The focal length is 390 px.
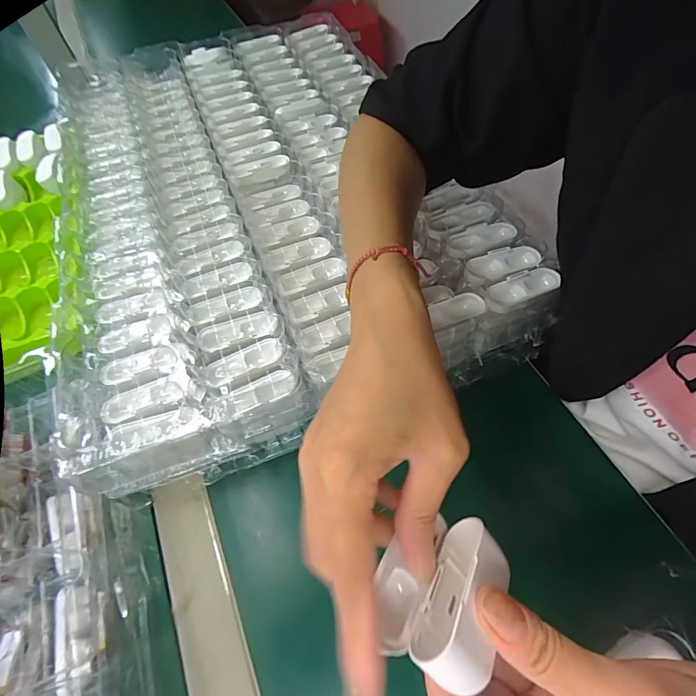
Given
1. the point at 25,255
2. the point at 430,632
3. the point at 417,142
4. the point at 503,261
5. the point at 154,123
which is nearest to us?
the point at 430,632

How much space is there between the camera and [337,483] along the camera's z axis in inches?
6.08

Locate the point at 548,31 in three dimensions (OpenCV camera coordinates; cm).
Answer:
(10.3, -16.3, 20.1)

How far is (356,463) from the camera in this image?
0.155 meters

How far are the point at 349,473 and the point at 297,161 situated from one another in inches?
14.41

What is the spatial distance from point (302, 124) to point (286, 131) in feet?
0.080

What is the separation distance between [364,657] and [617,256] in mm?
202

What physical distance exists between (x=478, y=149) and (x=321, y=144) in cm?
23.6

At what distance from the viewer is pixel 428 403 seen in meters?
0.170

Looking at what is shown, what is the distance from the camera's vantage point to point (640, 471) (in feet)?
0.933

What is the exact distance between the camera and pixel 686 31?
0.478 ft

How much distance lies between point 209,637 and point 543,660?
22.1cm

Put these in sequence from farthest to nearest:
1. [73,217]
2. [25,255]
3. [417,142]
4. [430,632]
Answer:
[25,255]
[73,217]
[417,142]
[430,632]

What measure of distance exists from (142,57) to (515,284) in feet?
1.951

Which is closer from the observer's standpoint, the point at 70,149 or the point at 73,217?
the point at 73,217

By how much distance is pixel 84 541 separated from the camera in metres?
0.281

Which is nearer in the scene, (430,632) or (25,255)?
(430,632)

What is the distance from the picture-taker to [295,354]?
0.299 metres

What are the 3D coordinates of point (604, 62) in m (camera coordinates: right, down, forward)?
(0.112, -0.125, 0.170)

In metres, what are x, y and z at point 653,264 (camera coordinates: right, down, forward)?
(0.138, -0.038, 0.176)

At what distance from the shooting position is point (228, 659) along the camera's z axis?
0.257m

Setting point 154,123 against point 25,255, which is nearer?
point 25,255

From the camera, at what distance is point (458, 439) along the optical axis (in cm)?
16.9
